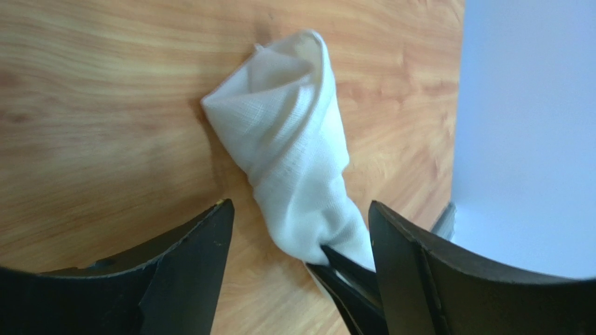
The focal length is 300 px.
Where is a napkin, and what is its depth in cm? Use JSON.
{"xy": [294, 146], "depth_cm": 14.8}
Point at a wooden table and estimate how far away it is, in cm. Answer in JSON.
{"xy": [105, 104], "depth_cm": 11.0}
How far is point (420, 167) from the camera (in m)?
0.458
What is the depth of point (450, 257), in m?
0.080
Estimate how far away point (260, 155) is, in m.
0.152
